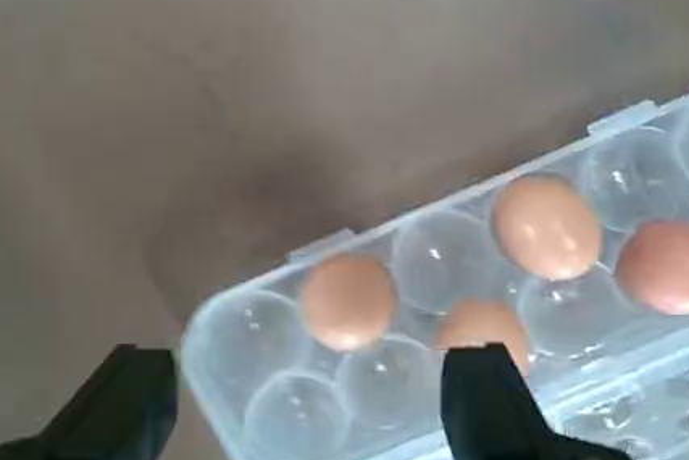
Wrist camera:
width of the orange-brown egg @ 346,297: 4.3 cm.
